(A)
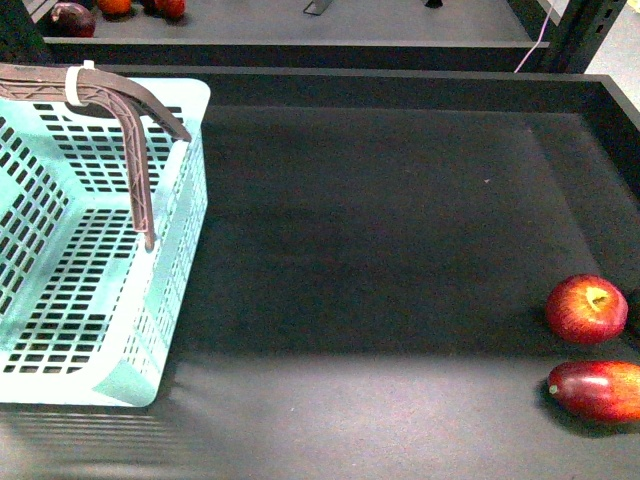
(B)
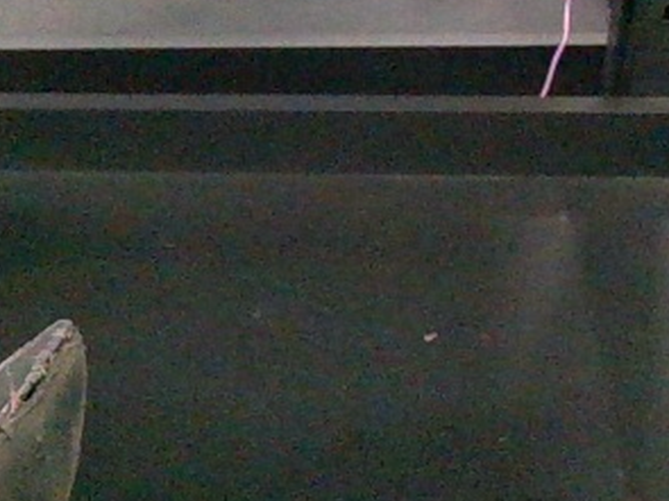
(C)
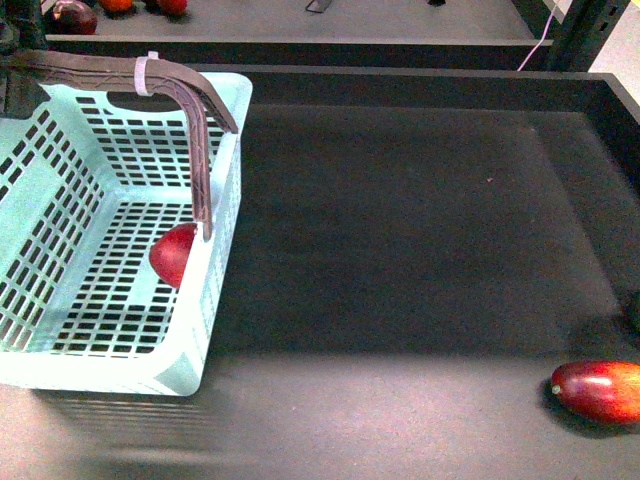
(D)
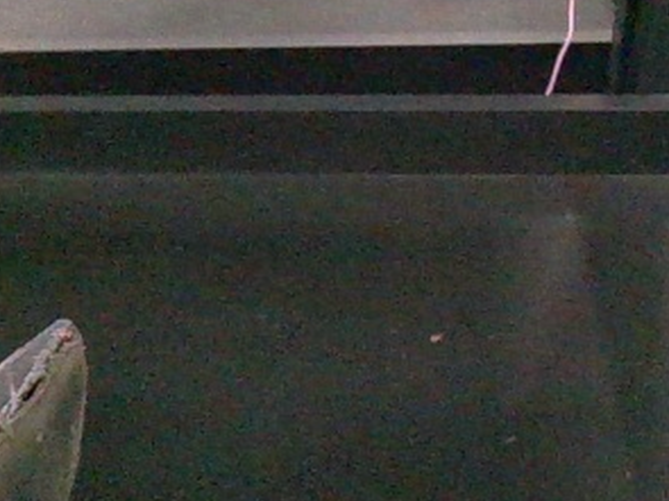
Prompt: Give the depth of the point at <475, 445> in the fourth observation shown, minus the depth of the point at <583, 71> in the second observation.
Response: -269 millimeters

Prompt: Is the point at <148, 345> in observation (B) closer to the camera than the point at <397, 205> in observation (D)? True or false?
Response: true

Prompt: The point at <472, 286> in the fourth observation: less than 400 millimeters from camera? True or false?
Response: false

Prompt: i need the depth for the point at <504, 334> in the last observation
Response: 657 millimeters

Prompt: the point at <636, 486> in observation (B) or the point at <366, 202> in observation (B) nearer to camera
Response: the point at <636, 486> in observation (B)

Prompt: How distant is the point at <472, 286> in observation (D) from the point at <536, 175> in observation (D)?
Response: 160 millimeters

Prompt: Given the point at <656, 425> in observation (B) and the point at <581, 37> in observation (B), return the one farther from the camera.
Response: the point at <581, 37> in observation (B)

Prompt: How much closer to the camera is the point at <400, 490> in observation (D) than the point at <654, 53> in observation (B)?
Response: 204 millimeters

